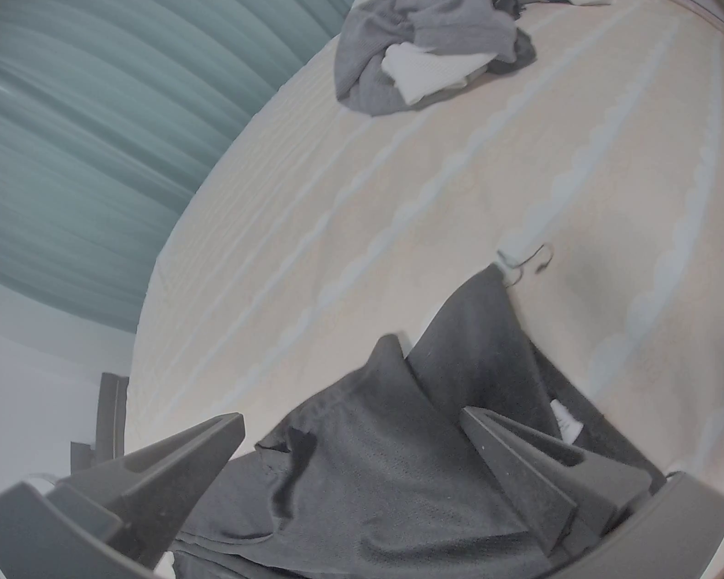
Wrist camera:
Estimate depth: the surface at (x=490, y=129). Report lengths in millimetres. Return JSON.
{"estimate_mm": 153}

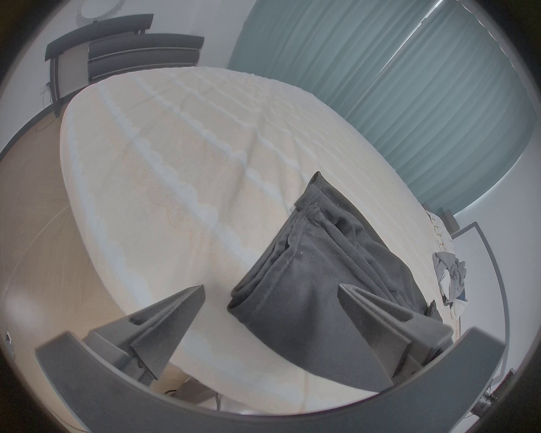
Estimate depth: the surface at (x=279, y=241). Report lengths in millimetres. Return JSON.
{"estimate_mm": 129}

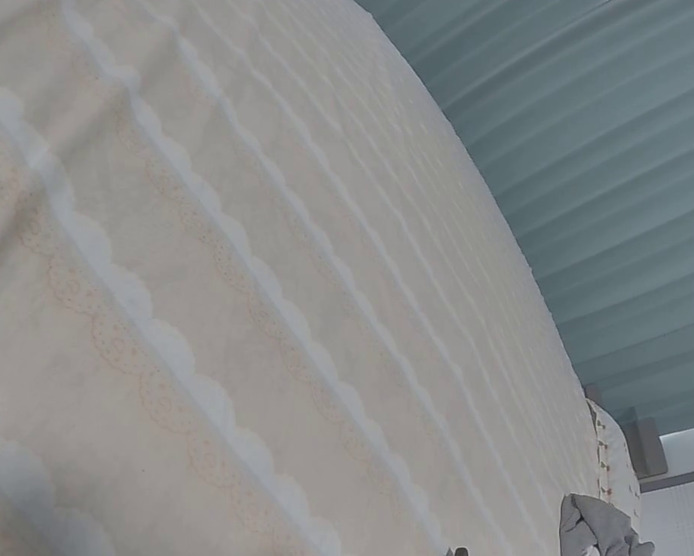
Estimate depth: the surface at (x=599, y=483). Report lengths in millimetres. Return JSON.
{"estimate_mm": 981}

